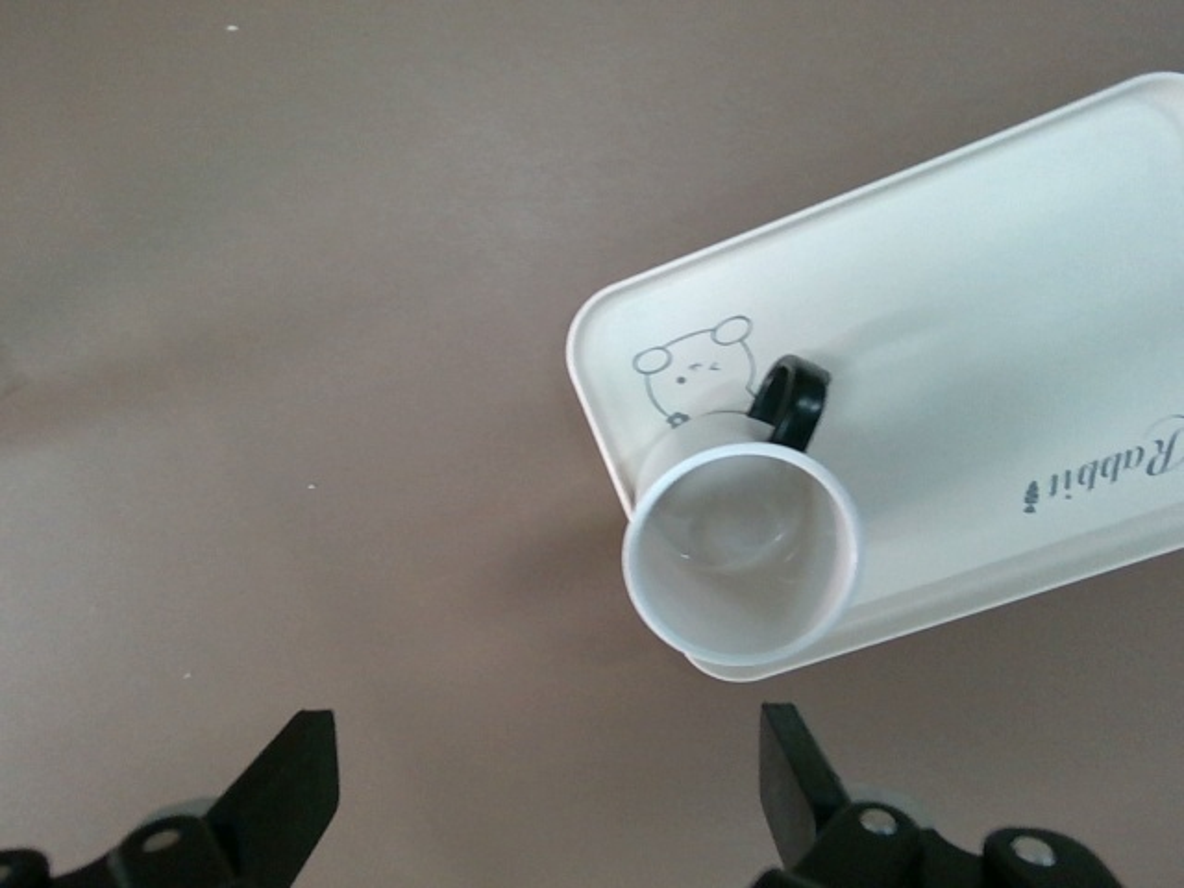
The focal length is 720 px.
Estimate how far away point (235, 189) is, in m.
0.347
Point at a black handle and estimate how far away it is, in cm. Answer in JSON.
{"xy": [790, 398], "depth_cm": 28.5}
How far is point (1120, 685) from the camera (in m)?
0.380
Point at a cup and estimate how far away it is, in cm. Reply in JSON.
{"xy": [742, 554], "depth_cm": 37.1}
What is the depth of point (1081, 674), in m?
0.380
